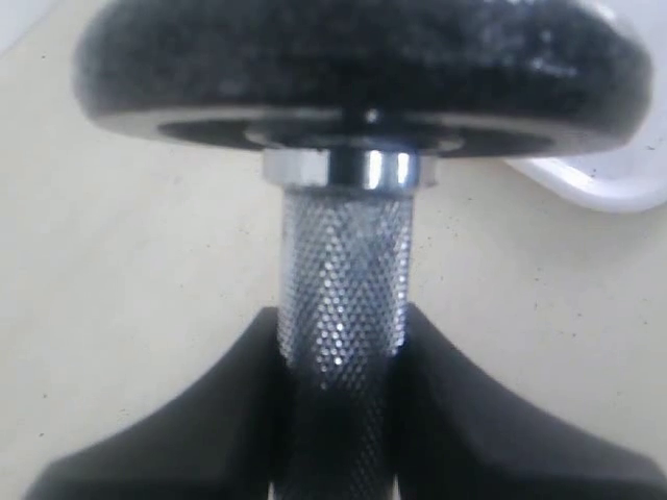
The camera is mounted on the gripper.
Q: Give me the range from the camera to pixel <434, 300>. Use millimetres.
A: It's roughly 190 millimetres from the lens.
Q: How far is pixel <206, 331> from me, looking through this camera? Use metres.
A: Estimated at 0.213 metres.
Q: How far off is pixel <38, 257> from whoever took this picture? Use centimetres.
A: About 26.1 centimetres.
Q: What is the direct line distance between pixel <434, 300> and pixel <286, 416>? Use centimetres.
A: Close to 10.7 centimetres.
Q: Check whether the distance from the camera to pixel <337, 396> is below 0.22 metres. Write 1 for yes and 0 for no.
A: 1
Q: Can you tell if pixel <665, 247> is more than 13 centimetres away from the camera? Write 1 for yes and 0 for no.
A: 1
